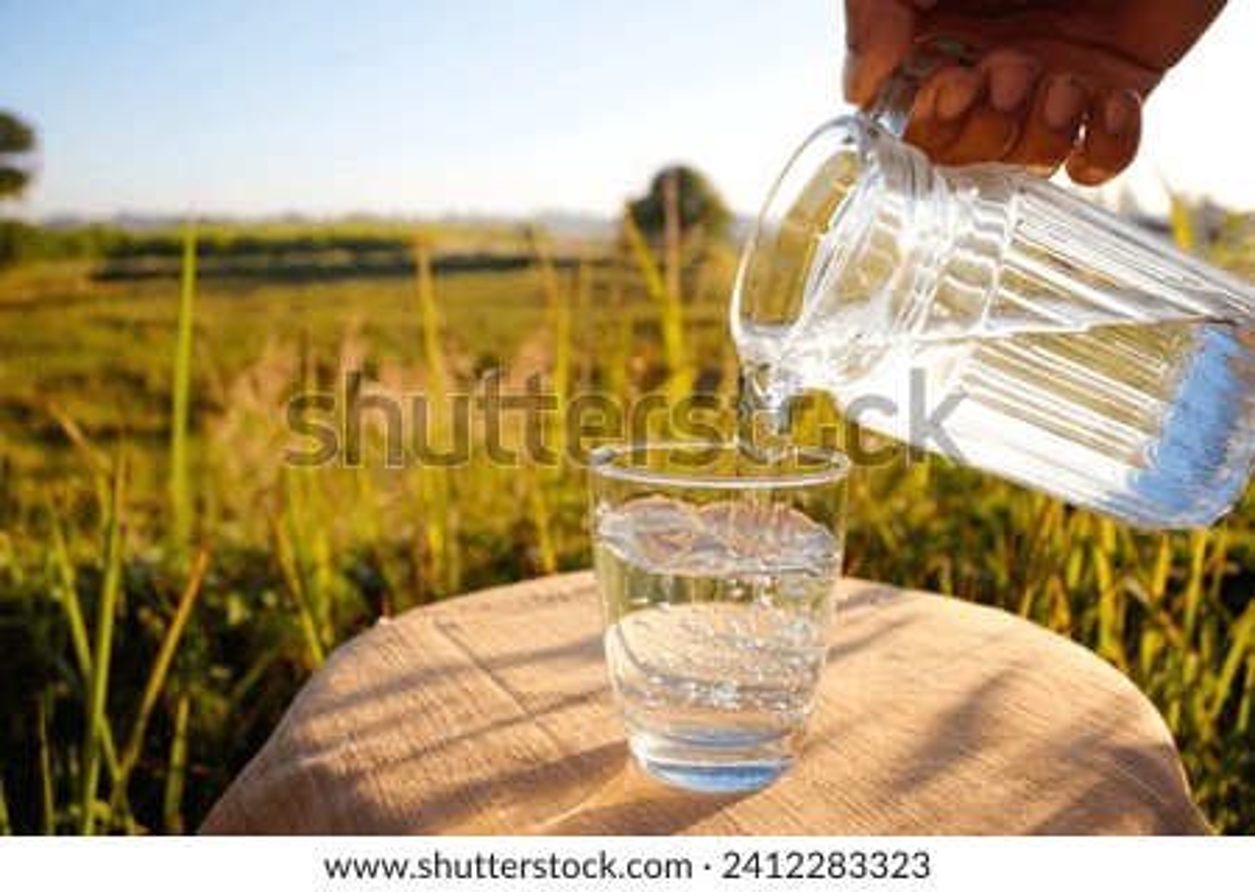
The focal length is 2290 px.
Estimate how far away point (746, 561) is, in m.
0.626
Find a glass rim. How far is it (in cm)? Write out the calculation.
Location: (718, 483)
Edges: (589, 461), (852, 469)
Apparent span = sqrt((852 - 589)**2 + (469 - 461)**2) = 263 px
Real span ~ 7.5 cm
Depth = focal length * real span / apparent span = 2290 * 7.5 / 263 = 65.3 cm
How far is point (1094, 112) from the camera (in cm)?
70.2
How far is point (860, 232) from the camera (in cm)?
65.1
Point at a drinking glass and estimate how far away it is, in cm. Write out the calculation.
Location: (718, 600)
Edges: (715, 790), (718, 444)
Apparent span = sqrt((718 - 715)**2 + (790 - 444)**2) = 346 px
Real span ~ 9.6 cm
Depth = focal length * real span / apparent span = 2290 * 9.6 / 346 = 63.5 cm
